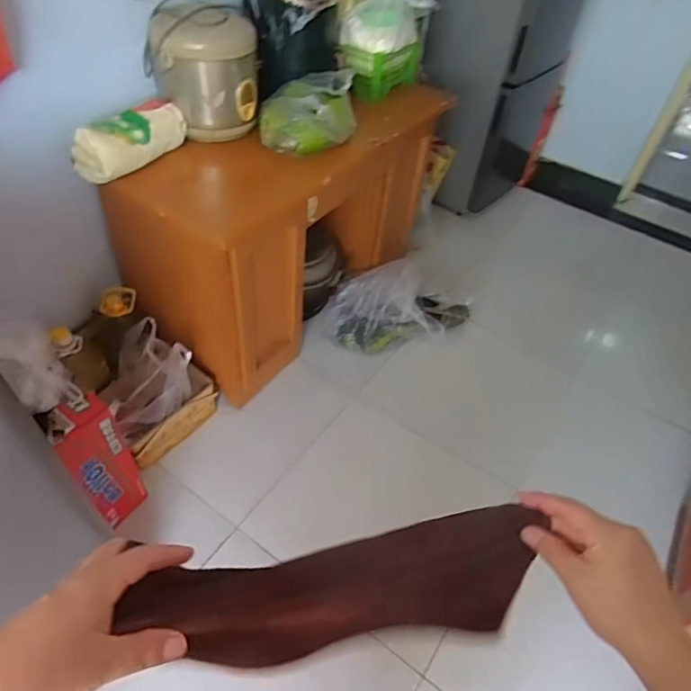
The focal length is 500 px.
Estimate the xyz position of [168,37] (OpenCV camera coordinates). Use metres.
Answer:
(-0.425, -0.742, 1.209)

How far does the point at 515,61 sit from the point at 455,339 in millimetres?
1188

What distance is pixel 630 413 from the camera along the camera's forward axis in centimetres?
179.4

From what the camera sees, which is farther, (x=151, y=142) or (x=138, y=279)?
(x=138, y=279)

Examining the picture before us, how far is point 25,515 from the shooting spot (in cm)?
115.3

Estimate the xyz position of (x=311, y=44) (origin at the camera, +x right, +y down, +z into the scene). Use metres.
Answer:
(-0.098, -0.874, 1.459)

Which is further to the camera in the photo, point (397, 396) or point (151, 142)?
point (397, 396)

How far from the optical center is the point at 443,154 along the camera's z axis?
2468 mm

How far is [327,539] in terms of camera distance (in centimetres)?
142.1

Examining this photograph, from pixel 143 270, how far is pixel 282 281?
0.42 m

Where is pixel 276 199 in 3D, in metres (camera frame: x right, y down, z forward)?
(-0.185, -0.394, 1.353)

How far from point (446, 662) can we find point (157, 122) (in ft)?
4.94

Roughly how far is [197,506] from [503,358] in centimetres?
134.2

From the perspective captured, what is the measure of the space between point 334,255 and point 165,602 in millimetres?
1612

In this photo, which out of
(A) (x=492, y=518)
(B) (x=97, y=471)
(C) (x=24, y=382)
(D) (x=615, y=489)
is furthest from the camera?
(D) (x=615, y=489)

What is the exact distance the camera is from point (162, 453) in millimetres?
1510

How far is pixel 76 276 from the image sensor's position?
151.9cm

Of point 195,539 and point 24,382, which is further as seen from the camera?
point 195,539

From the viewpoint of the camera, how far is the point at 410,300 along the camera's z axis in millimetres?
1846

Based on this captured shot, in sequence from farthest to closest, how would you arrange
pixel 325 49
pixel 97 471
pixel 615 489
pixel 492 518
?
pixel 615 489 → pixel 325 49 → pixel 97 471 → pixel 492 518

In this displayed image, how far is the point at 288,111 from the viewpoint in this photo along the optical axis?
52.29 inches

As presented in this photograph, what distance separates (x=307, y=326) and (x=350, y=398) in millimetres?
322

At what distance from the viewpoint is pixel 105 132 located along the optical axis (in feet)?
3.82
